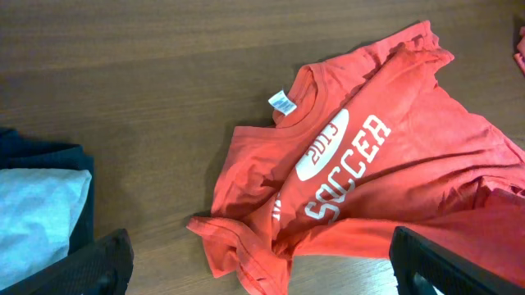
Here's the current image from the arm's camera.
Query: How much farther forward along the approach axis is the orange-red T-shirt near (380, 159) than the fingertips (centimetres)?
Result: 33.0 centimetres
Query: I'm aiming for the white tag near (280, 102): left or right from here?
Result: Right
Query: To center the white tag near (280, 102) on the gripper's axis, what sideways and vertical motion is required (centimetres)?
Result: 2.6 centimetres to the right and 4.8 centimetres down
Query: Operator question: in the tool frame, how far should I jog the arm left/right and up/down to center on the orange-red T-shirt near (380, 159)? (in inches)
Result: 7.9 inches to the right and 5.7 inches down
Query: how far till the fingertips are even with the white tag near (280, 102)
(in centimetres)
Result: 33.9 centimetres
